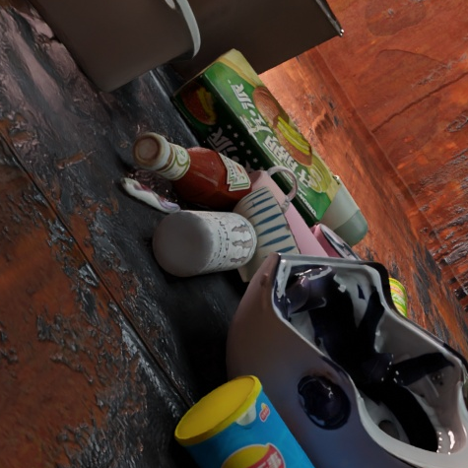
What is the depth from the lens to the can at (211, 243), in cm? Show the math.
Opposite edges: (152, 243), (257, 243)
Physical size across the view ≈ 9.8 cm
Apparent size = 257 - 152 = 105 px
Focal length ≈ 900 px
Distance from the camera = focal length * physical size / apparent size = 900 * 9.8 / 105 = 84.0 cm
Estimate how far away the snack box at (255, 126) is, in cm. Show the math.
Opposite edges: (202, 69), (318, 222)
Physical size across the view ≈ 24.8 cm
Apparent size = sqrt((318 - 202)^2 + (222 - 69)^2) = 192 px
Distance from the camera = focal length * physical size / apparent size = 900 * 24.8 / 192 = 116.2 cm
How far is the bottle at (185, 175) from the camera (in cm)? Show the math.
Opposite edges: (132, 155), (251, 191)
Physical size across the view ≈ 12.6 cm
Apparent size = sqrt((251 - 132)^2 + (191 - 155)^2) = 124 px
Distance from the camera = focal length * physical size / apparent size = 900 * 12.6 / 124 = 91.5 cm
